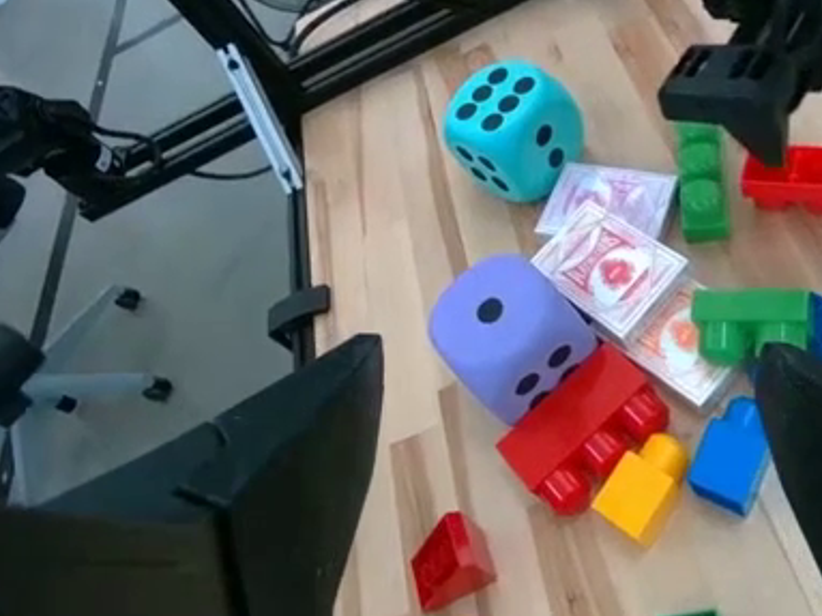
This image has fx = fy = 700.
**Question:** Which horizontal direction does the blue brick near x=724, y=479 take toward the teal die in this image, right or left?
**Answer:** Left.

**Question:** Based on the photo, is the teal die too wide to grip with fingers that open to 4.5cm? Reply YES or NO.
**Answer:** YES.

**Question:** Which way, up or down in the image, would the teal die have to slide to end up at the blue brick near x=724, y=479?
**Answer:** Down.

